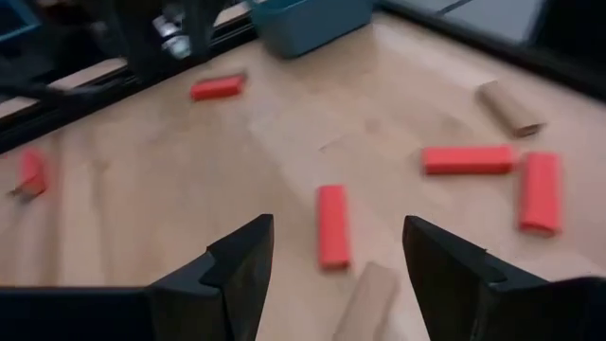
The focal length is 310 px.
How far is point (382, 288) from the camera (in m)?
0.218
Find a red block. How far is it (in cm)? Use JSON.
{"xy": [447, 160], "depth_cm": 27.7}
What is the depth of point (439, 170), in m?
0.282
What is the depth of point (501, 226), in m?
0.243
